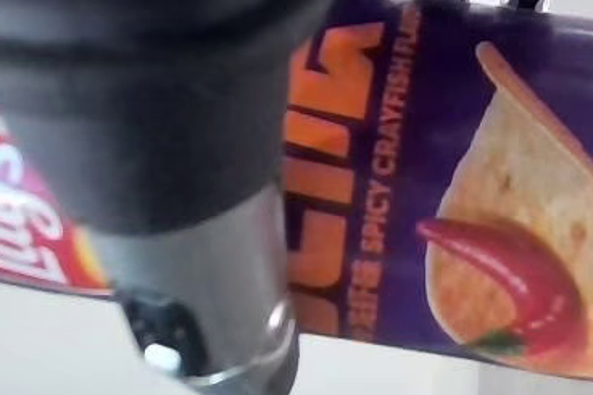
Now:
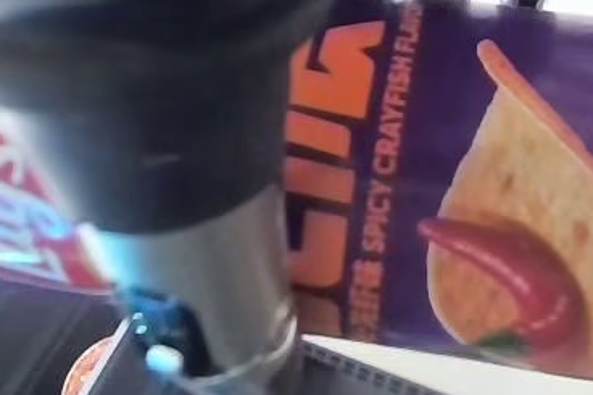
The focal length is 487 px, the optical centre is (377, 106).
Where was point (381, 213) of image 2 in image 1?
moved
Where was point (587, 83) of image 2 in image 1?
moved
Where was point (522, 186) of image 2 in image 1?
moved
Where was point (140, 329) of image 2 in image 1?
on the gripper
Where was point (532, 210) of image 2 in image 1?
moved
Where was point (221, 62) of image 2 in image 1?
on the gripper
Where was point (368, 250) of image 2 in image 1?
moved
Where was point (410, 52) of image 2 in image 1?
moved
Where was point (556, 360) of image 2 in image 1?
moved
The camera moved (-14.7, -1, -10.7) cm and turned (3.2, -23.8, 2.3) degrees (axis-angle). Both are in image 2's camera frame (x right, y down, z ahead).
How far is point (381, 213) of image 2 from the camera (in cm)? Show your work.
Match in image 1: it moved, so can't triangulate
Estimated depth ≈ 8.7 cm
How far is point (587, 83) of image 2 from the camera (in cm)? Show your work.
Match in image 1: it moved, so can't triangulate
Estimated depth ≈ 9.0 cm
